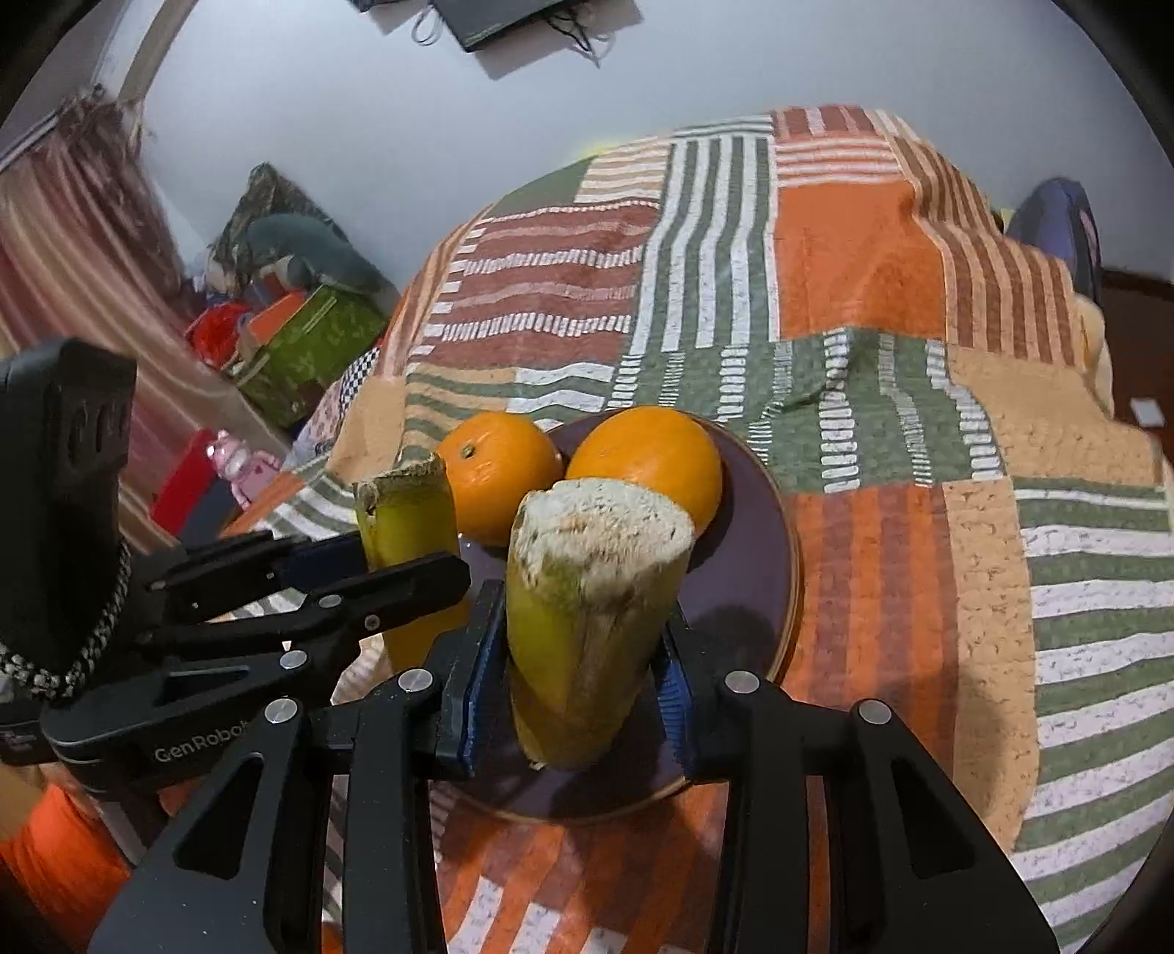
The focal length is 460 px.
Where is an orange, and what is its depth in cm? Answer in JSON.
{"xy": [658, 448], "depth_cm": 15.9}
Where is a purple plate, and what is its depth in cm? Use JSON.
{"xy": [739, 594], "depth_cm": 14.8}
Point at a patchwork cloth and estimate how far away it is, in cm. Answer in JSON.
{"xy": [800, 279], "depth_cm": 22.8}
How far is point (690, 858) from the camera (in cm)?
10.3
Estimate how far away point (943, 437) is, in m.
0.146
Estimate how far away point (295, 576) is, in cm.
13.9
